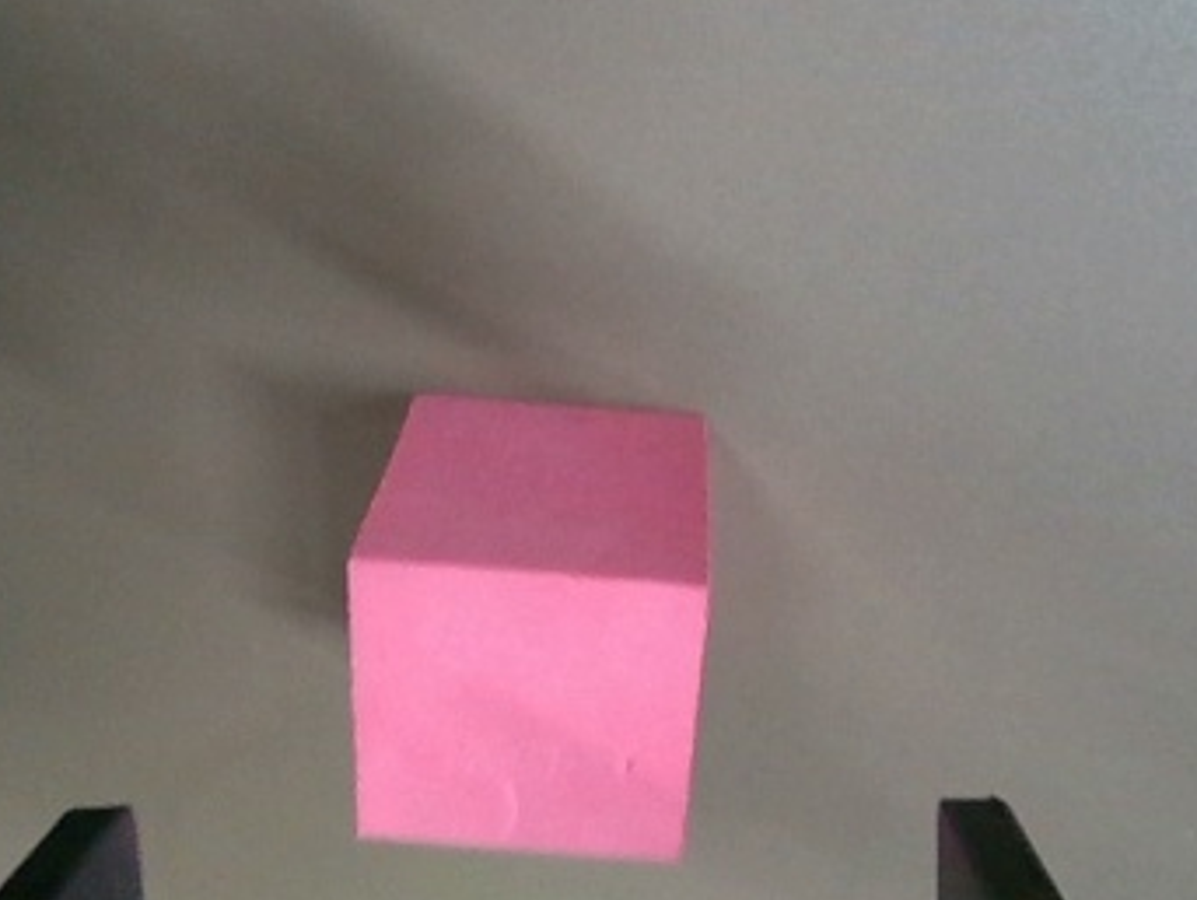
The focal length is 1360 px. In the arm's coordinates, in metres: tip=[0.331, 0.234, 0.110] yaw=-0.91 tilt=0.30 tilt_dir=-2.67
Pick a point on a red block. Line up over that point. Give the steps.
Red block: at (533, 667)
Spot straight below the gripper: (584, 522)
Offset right in the picture ≈ -0.008 m
Offset up in the picture ≈ -0.020 m
Picture right, in the arm's axes = (cos(yaw), sin(yaw)) = (cos(-0.91), sin(-0.91)) = (0.614, -0.790)
Picture up, in the arm's axes = (-sin(yaw), cos(yaw)) = (0.790, 0.614)
Move = offset right · picture right + offset up · picture up = -0.008 · (0.614, -0.790) + (-0.020) · (0.790, 0.614) = (-0.021, -0.006) m
Target = tip + move = (0.331, 0.234) + (-0.021, -0.006) = (0.310, 0.228) m
Length of the move = √((-0.021)² + (-0.006)²) = 0.022 m
Lined up before moving (within 0.02 m)? 0.022 ≥ 0.02, so no
